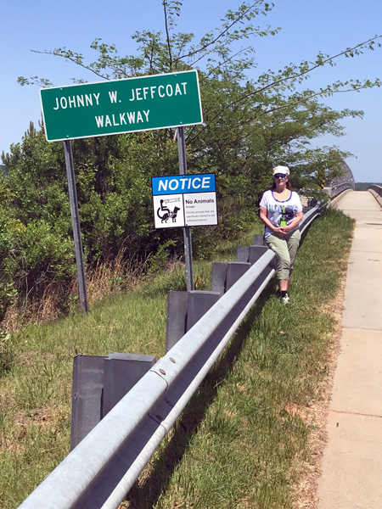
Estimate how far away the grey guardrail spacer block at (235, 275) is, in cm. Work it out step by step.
Endpoints: (250, 265), (225, 290)
Physical span: about 35.7 cm
Span in the image = sqrt((250 - 225)^2 + (290 - 265)^2) = 35 px
Focal length: about 590 px
Depth = focal length * physical span / span in the image = 590 * 35.7 / 35 = 601.8 cm
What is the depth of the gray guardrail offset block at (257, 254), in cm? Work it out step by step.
Endpoints: (249, 262), (266, 246)
Physical span: about 27.9 cm
Span in the image = sqrt((266 - 249)^2 + (262 - 246)^2) = 23 px
Depth = focal length * physical span / span in the image = 590 * 27.9 / 23 = 715.7 cm
